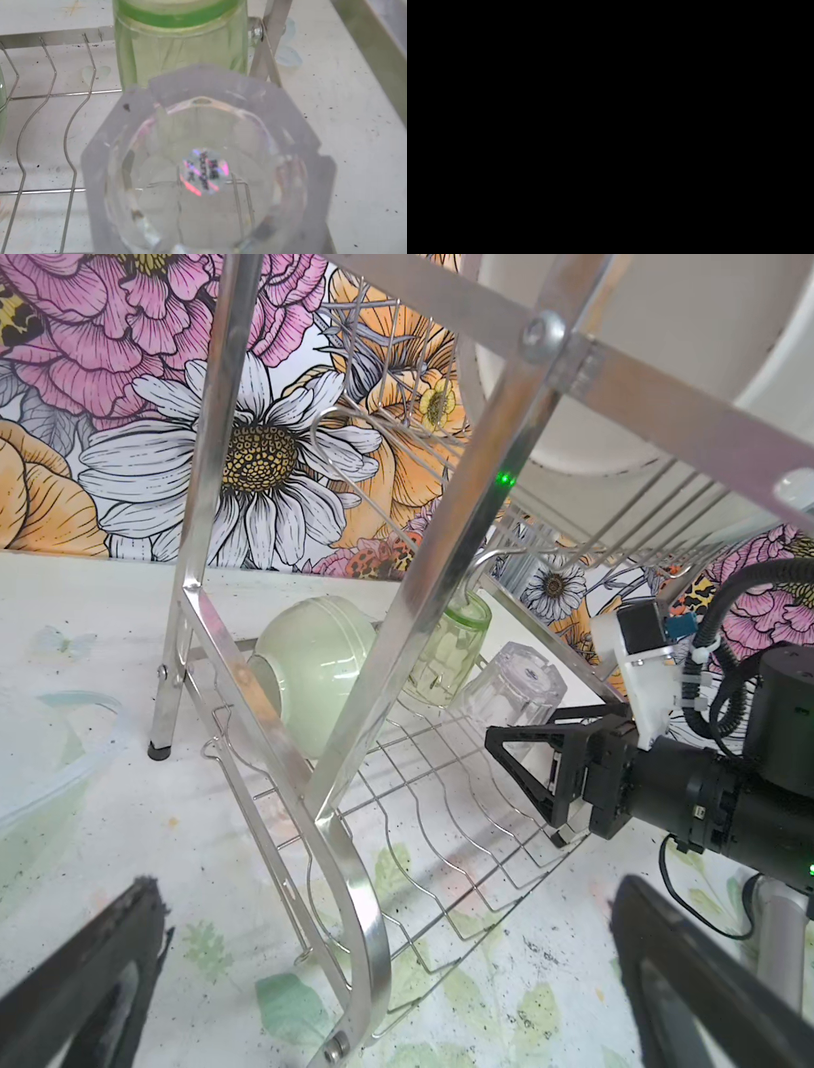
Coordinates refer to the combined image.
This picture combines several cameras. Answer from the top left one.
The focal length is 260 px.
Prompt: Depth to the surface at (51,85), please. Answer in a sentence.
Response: Seen from the camera, the surface at (51,85) lies at a depth of 10.6 inches.

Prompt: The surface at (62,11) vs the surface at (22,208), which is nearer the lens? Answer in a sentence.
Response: The surface at (62,11) and the surface at (22,208) differ in depth, and the closer of them is the surface at (22,208).

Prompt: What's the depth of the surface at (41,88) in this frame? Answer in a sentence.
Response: By my estimate, the surface at (41,88) is 10.5 inches from the camera.

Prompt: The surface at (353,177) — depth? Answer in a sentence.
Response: Measured from the camera, the surface at (353,177) is 9.2 inches away.

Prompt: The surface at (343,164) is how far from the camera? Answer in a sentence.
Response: The z-distance from the camera to the surface at (343,164) is 9.4 inches.

